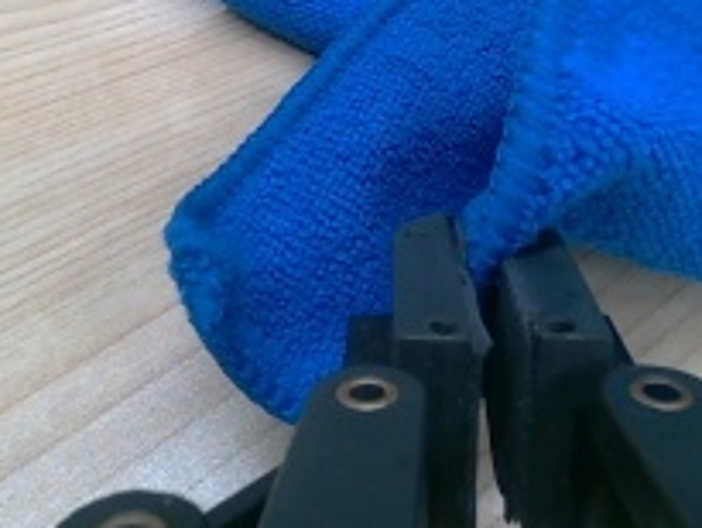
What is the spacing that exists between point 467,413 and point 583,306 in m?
0.017

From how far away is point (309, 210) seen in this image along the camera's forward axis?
0.118 meters

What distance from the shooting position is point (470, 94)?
0.382 ft

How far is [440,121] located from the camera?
0.118m

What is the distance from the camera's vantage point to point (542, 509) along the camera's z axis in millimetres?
77

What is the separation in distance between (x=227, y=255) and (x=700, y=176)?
2.74 inches

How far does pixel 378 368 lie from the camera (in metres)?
0.075

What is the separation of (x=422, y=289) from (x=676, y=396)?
0.095 feet

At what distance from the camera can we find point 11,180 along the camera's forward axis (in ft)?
0.507

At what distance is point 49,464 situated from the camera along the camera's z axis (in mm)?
128

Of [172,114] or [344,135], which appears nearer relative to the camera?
[344,135]

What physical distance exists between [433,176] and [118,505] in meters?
0.073

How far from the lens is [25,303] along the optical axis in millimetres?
142

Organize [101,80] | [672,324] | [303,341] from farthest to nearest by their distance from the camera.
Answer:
[101,80]
[672,324]
[303,341]

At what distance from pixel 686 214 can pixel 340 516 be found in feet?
0.235

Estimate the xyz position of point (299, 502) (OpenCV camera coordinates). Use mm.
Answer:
(-4, 18, 59)

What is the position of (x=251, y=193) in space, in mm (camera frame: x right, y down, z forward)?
(-16, -11, 121)

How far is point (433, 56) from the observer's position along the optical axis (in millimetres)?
120

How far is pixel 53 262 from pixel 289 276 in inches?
2.22

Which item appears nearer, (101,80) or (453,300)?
(453,300)

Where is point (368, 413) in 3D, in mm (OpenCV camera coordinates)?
(2, 14, 69)

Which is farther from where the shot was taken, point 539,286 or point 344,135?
point 344,135

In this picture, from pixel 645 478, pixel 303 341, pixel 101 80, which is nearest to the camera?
pixel 645 478
